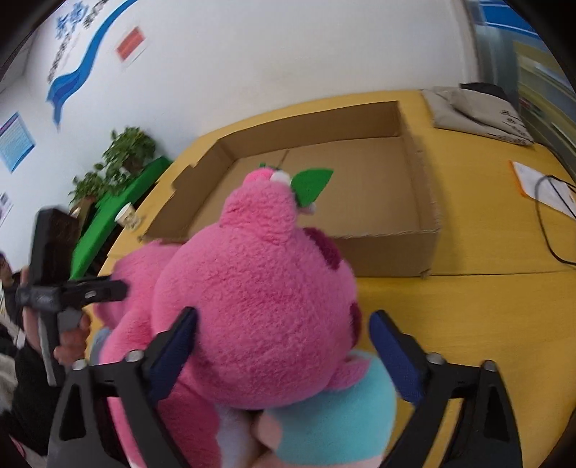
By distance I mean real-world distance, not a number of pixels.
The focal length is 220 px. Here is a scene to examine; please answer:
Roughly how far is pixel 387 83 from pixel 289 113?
1.341 feet

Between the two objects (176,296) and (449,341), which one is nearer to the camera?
(176,296)

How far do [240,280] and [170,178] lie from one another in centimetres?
81.4

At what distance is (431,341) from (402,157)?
1.041 ft

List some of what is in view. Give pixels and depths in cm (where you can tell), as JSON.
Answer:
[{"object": "folded beige cloth", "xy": [479, 115]}, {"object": "green felt leaf", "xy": [310, 185]}, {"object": "pale blue toy", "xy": [335, 410]}, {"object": "potted plant", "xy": [122, 155], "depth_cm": 92.4}, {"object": "black cable", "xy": [541, 223]}, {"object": "paper cup", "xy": [128, 216], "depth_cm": 55.2}]

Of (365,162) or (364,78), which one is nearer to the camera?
(365,162)

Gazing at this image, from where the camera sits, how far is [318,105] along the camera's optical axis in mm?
680

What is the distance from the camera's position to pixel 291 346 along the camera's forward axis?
0.299ft

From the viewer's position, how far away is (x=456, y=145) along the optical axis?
0.32 meters

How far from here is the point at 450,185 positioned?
0.883ft

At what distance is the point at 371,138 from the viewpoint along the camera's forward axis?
1.344 ft

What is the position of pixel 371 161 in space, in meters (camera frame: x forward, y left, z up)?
(0.360, -0.159, 0.160)

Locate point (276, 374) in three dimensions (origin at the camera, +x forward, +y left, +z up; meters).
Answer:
(0.089, 0.004, -0.057)

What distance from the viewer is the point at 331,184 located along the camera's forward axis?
0.36 m

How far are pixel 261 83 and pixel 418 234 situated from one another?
2.972 ft

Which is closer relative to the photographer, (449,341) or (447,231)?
(449,341)

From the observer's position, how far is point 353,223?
28.8 centimetres

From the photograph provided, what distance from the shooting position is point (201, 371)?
9.4 cm
